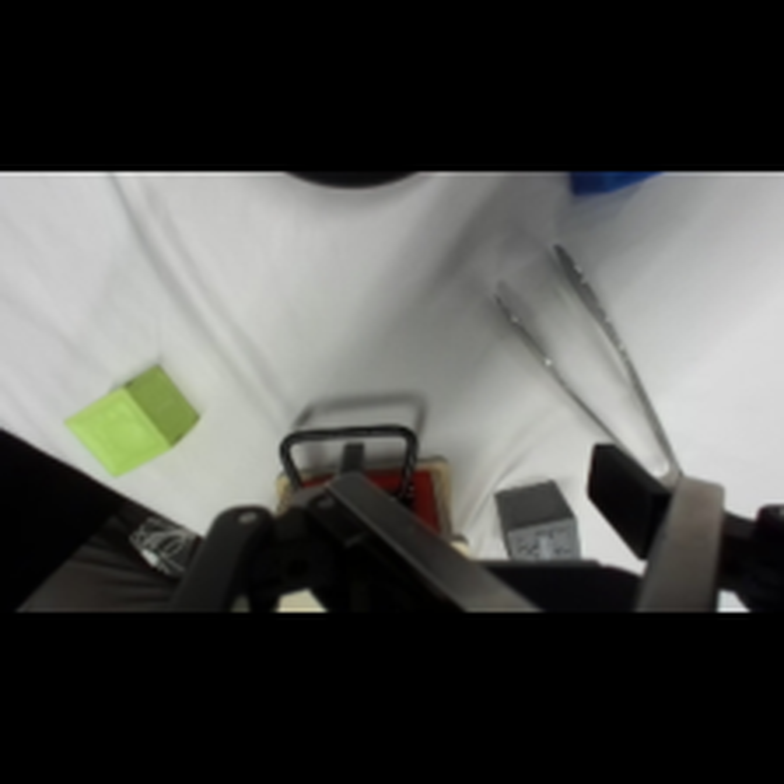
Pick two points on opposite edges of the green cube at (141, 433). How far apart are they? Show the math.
Real span ~ 5.3 cm
Opposite edges: (116, 394), (155, 456)
Span in pixels = sqrt((155 - 116)**2 + (456 - 394)**2) = 73 px
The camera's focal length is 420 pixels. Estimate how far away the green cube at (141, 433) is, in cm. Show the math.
Depth = focal length * real span / span in pixels = 420 * 5.3 / 73 = 30.5 cm
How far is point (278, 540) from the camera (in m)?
0.10
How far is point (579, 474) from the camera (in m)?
0.39
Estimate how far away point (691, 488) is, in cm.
10.3
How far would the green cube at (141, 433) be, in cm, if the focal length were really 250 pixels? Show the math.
Depth = focal length * real span / span in pixels = 250 * 5.3 / 73 = 18.2 cm
